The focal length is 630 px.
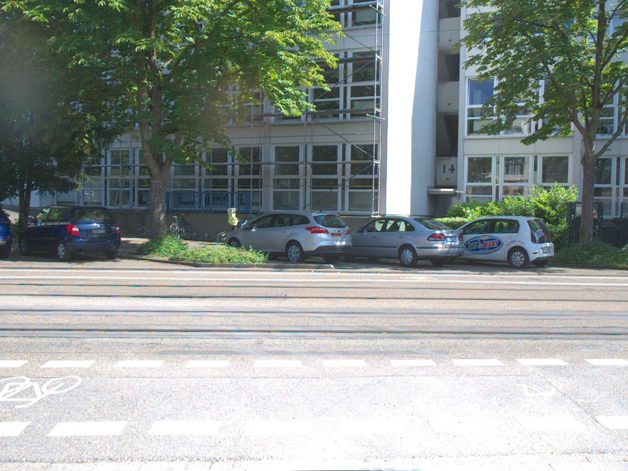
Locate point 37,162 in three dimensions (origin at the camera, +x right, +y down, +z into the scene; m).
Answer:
(-9.56, -2.41, 22.28)

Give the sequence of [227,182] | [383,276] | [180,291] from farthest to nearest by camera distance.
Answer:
[227,182] → [383,276] → [180,291]

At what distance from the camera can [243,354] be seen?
6958mm

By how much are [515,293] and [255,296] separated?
16.1ft

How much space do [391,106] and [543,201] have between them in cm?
717

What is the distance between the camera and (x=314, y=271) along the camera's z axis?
16.6 m

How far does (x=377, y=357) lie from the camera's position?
6.76 metres

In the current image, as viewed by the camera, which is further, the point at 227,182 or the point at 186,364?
the point at 227,182

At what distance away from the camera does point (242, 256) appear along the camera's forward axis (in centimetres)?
1705

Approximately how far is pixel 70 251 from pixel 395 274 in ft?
28.9

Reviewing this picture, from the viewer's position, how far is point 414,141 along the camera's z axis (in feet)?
97.2

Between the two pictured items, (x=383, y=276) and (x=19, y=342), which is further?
(x=383, y=276)

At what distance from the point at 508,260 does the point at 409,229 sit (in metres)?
3.06

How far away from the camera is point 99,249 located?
1772 cm

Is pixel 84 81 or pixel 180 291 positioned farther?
pixel 84 81

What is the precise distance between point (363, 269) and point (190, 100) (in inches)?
291

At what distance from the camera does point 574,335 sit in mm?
7927

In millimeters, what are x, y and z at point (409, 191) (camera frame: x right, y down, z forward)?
(4423, -1940, 29215)

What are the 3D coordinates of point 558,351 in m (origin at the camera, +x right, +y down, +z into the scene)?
(2.79, 1.25, 7.13)

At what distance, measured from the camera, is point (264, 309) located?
31.9 feet

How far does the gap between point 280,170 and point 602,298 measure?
19.4 metres

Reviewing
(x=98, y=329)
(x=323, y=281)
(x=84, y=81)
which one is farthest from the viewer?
(x=84, y=81)

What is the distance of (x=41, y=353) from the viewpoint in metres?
7.06
